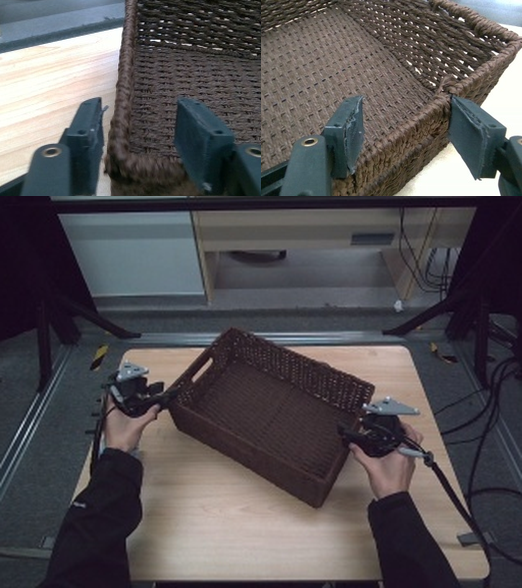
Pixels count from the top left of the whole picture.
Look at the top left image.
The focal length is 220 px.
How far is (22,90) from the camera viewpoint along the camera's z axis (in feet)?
0.90

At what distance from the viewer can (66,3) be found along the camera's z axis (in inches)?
61.63

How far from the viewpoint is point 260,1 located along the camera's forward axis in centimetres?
30.7

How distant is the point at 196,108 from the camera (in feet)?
0.31

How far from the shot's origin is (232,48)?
1.136 feet

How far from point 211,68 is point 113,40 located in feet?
0.52

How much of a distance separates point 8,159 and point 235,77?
300 mm

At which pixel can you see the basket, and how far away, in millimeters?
(215, 83), 303 millimeters

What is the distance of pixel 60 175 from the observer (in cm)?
5.8

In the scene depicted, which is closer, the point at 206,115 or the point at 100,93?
the point at 206,115

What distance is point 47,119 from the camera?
0.25 m

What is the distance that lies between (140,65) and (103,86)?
0.06 metres

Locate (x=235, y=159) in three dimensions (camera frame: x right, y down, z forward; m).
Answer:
(0.033, 0.020, 0.071)

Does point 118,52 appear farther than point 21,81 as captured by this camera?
Yes

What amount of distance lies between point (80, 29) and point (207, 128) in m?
1.44

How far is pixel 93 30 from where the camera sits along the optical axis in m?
1.40

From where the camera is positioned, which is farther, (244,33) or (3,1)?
(3,1)

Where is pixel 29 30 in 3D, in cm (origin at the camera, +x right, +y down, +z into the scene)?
(-62.4, -41.6, 132.7)
